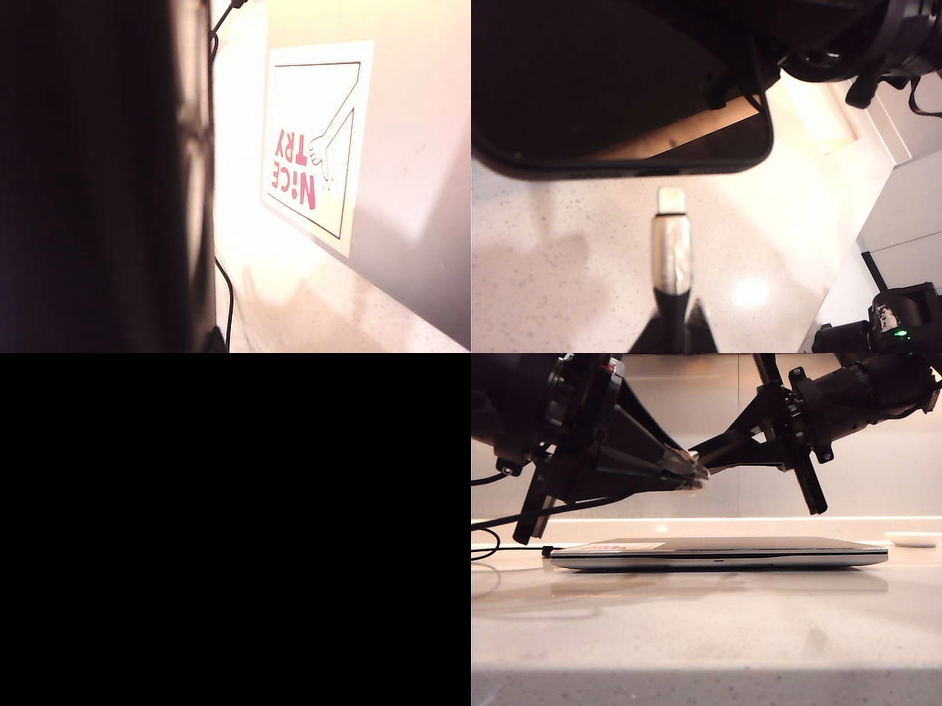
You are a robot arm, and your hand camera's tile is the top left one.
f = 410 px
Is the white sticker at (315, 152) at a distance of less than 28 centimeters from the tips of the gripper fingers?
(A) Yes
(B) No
(A) Yes
